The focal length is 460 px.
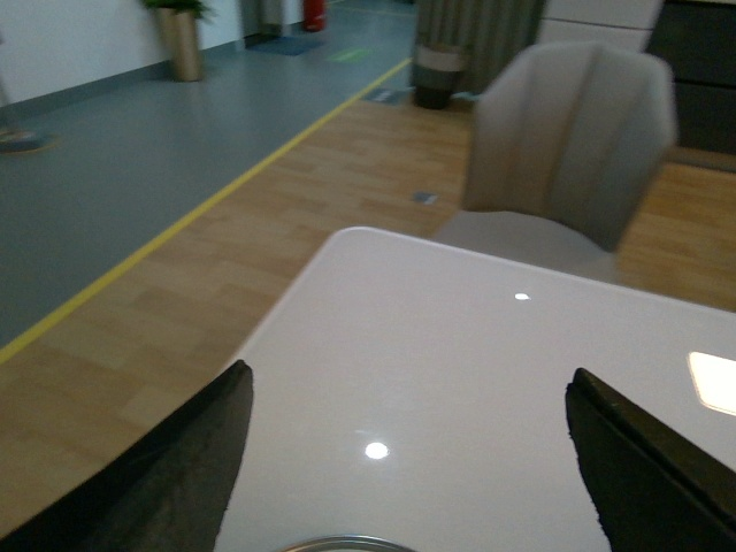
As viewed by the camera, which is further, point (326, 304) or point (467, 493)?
point (326, 304)

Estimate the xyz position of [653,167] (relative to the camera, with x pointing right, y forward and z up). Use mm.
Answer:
(662, 1052, 267)

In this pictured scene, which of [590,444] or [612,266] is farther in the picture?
[612,266]

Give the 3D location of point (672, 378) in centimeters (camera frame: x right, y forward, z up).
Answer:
(32.2, 48.1, -10.2)

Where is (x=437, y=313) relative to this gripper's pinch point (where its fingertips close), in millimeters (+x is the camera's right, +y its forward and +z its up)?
(75, 447, -15)

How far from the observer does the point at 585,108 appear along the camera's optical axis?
3.817ft

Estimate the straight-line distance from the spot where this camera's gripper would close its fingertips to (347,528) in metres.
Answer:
0.287

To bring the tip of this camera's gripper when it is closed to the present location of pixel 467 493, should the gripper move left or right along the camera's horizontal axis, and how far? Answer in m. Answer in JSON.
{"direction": "right", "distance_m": 0.072}

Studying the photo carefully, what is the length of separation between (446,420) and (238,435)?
0.363 metres

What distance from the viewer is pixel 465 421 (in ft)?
1.399

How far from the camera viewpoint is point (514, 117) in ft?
3.969

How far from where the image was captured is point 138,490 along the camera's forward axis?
6.3 cm

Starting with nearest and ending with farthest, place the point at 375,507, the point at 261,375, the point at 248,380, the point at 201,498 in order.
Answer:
1. the point at 201,498
2. the point at 248,380
3. the point at 375,507
4. the point at 261,375

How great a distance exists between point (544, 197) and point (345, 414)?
1108 millimetres

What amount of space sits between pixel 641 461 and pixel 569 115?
4.256 feet

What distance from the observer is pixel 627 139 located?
1104 millimetres

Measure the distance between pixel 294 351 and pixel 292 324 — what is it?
4.2 cm

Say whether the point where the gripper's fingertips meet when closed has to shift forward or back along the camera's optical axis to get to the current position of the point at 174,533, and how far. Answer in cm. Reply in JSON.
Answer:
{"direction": "back", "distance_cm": 3.3}

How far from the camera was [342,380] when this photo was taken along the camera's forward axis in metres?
0.459

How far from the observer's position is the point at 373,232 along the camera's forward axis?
69.0 centimetres

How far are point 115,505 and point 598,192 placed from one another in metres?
1.336

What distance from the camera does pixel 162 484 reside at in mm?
64

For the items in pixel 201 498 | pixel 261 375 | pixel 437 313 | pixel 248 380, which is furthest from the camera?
pixel 437 313

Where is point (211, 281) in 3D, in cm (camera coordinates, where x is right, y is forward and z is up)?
(-58.5, 171.6, 0.6)

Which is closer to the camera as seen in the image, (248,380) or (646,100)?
(248,380)

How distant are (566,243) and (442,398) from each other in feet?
3.092

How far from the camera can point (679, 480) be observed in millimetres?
68
